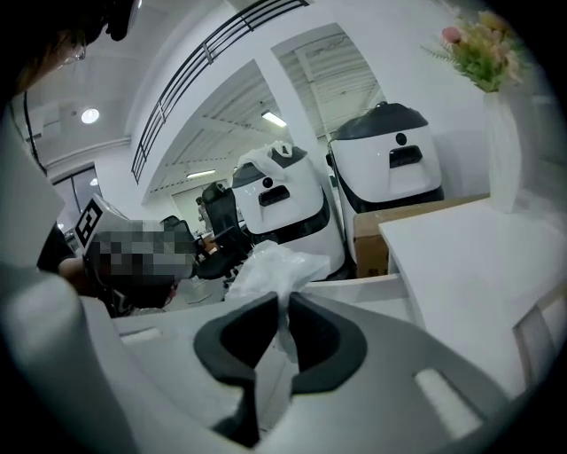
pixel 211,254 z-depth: 55.3 inches
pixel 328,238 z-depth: 30.8 inches
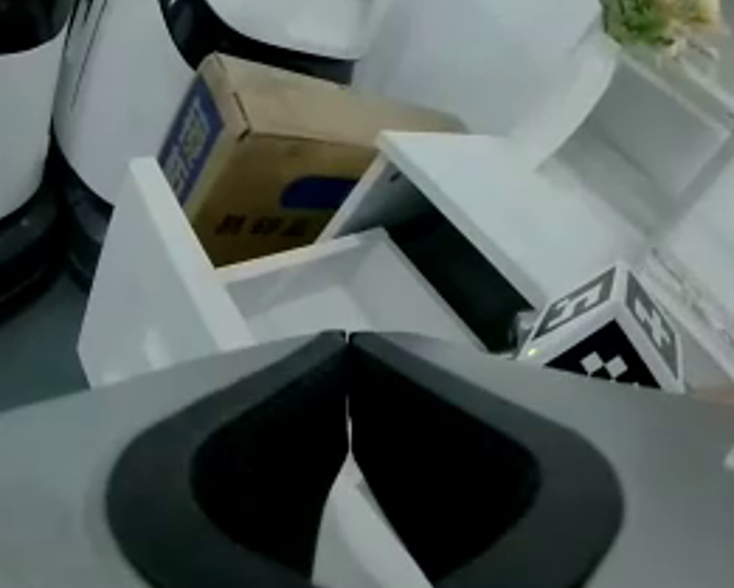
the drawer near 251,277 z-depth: 14.0 inches
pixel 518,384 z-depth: 3.4 inches
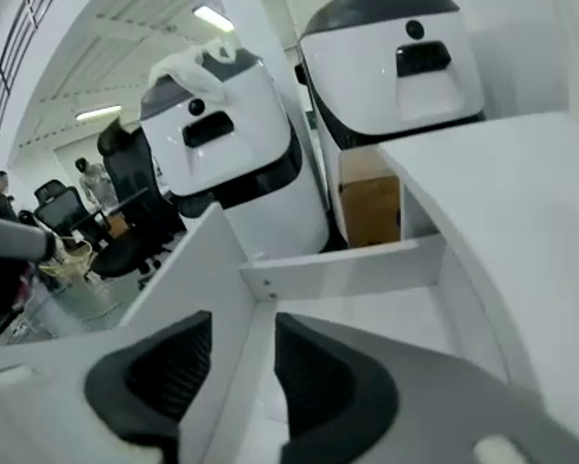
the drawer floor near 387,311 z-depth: 11.5 inches
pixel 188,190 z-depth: 26.4 inches
